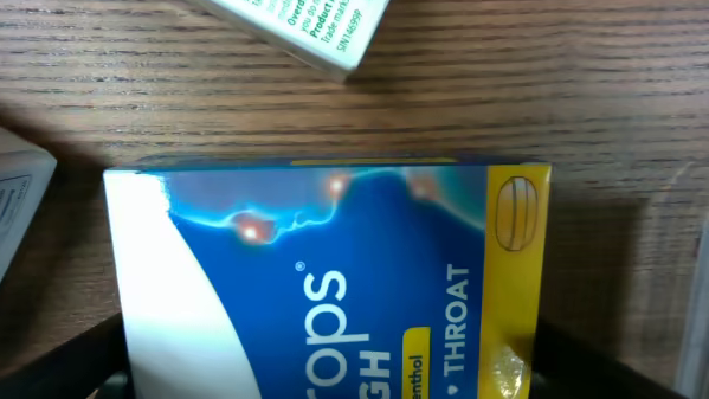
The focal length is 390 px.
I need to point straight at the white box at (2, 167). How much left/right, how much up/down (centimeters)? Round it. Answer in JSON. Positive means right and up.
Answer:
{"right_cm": -6, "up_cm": 4}
